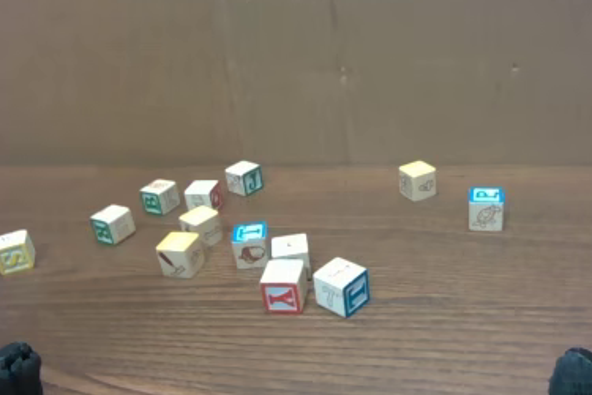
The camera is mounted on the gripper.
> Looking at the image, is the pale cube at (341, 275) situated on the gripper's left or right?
Right for the pale cube at (341, 275).
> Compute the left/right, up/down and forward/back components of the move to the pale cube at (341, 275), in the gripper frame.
Go 2.4 cm right, 15.4 cm down and 25.5 cm forward.
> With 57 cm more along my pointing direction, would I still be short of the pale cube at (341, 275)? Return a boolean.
False
